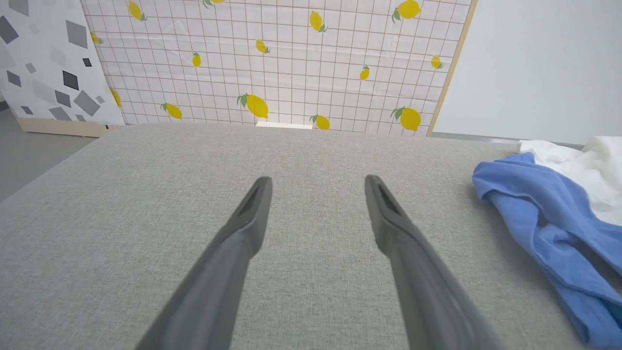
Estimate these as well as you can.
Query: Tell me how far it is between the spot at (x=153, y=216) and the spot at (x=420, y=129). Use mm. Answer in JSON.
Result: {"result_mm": 931}
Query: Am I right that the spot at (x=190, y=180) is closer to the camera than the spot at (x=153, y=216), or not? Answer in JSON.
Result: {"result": false}
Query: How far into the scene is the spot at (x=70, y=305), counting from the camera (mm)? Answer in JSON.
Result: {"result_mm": 158}
